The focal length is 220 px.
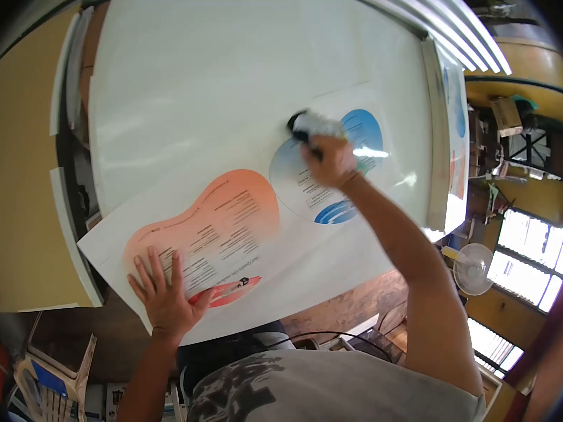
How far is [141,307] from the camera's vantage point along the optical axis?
1.002ft

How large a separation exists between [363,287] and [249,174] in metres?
1.717

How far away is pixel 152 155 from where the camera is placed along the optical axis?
0.896 ft

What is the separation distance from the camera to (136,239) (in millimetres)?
294

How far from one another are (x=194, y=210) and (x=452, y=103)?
0.840 meters

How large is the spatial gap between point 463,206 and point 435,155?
1.118 ft

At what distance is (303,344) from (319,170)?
1725mm

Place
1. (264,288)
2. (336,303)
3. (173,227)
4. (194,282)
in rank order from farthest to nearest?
(336,303), (264,288), (194,282), (173,227)

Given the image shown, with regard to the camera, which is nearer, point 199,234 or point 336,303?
point 199,234

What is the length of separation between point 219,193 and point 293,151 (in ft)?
0.497

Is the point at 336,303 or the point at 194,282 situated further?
the point at 336,303

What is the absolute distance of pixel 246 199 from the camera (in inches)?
14.35

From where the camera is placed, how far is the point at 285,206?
1.312ft

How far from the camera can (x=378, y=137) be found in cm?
45.6

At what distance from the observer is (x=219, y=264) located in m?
0.369

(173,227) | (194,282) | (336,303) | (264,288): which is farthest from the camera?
(336,303)

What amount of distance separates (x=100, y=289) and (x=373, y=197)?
2.099 ft

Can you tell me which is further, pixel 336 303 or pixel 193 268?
pixel 336 303

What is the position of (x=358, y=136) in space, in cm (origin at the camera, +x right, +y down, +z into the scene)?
(16.8, -16.4, 43.1)

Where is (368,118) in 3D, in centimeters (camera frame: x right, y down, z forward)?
(20.1, -21.6, 43.6)

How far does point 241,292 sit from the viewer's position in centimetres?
39.9

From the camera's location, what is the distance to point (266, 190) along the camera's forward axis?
0.377m

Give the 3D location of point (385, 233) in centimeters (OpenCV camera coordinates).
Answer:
(16.4, 3.4, 31.1)
